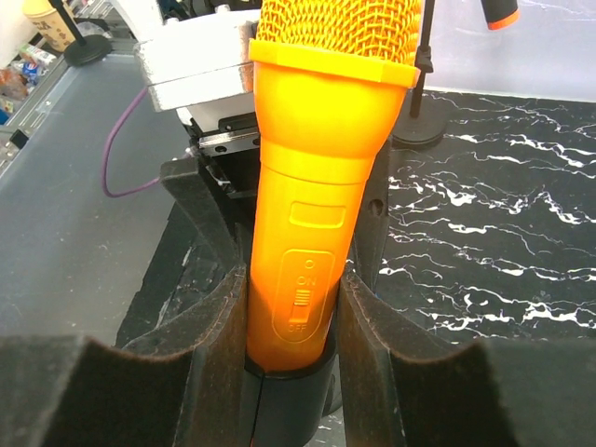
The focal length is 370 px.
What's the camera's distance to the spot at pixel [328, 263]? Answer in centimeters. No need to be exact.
12 centimeters.

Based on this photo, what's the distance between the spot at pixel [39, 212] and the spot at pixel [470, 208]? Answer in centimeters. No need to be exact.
72 centimeters.

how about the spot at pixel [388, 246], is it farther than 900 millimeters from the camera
No.

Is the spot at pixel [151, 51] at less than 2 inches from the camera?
No.

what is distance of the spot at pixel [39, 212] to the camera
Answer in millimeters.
639 millimeters.

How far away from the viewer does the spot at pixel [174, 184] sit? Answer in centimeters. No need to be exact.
18 centimeters.

